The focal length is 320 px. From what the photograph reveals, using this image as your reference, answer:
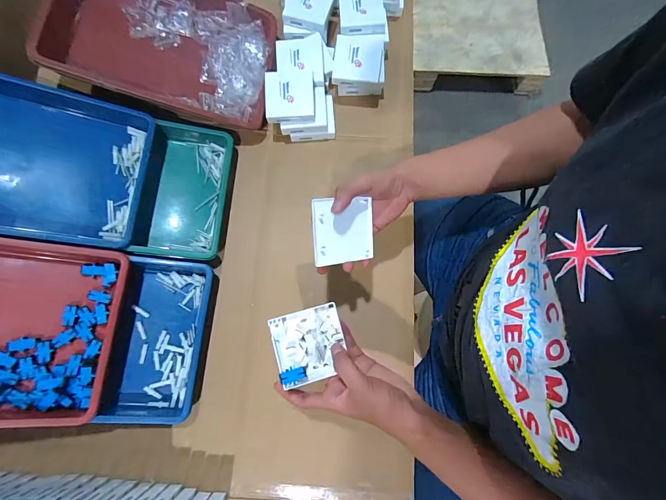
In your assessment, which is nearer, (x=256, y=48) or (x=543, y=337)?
(x=543, y=337)

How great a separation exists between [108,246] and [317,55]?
0.492 m

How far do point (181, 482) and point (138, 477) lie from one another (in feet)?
0.202

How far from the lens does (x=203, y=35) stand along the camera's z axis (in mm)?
616

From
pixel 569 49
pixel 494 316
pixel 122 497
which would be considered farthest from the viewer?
pixel 569 49

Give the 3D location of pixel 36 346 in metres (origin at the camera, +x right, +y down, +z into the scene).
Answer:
(-0.414, 0.134, 0.450)

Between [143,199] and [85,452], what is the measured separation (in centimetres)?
39.7

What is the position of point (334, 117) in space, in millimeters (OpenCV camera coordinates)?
(3, -248, 606)

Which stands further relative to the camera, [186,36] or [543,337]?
[186,36]

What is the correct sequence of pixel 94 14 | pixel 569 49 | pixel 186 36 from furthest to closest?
1. pixel 569 49
2. pixel 186 36
3. pixel 94 14

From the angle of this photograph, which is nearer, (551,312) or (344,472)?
(551,312)

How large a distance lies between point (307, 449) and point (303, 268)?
29.0cm

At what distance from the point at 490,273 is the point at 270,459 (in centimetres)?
42.7

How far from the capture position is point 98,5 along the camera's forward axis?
530 mm

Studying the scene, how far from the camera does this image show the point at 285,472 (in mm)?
494

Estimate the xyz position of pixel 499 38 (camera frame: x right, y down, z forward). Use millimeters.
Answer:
(756, -957, 1463)

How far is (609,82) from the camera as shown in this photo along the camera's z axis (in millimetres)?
334

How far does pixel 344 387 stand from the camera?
1.285 ft

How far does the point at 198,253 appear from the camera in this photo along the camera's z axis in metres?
0.546

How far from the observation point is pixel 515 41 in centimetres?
145.7

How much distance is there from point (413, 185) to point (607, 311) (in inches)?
10.64

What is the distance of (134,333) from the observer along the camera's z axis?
0.509 metres

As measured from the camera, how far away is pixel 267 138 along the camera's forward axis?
626mm
